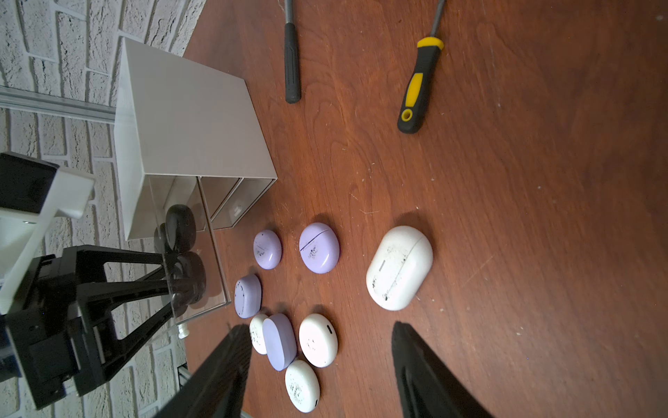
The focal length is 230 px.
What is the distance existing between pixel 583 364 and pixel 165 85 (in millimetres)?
406

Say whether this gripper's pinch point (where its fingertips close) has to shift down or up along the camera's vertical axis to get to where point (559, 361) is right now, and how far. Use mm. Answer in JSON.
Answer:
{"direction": "down", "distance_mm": 32}

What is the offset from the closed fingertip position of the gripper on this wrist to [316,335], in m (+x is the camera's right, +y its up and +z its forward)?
(-0.007, -0.076, 0.149)

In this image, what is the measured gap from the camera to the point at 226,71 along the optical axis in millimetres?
395

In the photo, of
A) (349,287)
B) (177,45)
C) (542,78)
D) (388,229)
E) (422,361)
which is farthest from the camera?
(177,45)

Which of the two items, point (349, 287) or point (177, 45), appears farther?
point (177, 45)

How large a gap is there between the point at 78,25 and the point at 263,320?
0.66 meters

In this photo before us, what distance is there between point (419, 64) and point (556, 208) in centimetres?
11.9

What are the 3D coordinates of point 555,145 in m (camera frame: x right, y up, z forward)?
(0.130, 0.031, 0.130)

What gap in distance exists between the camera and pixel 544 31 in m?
0.13

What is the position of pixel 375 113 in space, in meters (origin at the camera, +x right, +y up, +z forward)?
(0.047, 0.075, 0.206)

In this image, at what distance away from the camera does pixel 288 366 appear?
0.938 feet

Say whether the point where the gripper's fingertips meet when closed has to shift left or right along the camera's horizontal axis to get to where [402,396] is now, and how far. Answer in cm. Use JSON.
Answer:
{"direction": "right", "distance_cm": 2.7}

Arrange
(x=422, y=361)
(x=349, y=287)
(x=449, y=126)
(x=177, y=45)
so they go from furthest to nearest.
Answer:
1. (x=177, y=45)
2. (x=349, y=287)
3. (x=449, y=126)
4. (x=422, y=361)

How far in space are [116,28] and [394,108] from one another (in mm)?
642

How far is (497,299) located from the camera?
0.497ft

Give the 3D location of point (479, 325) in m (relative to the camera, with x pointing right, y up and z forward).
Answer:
(0.107, -0.077, 0.159)

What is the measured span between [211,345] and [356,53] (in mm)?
548

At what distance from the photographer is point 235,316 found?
407 millimetres

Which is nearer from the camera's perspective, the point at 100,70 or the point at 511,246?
the point at 511,246

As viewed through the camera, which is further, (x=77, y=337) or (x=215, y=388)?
(x=77, y=337)

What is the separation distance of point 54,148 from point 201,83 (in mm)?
617

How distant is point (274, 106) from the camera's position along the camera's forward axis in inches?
12.14

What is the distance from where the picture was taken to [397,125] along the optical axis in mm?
179

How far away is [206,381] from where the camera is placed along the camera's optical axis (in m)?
0.07

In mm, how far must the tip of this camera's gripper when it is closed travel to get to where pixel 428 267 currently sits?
105

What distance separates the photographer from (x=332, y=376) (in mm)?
256
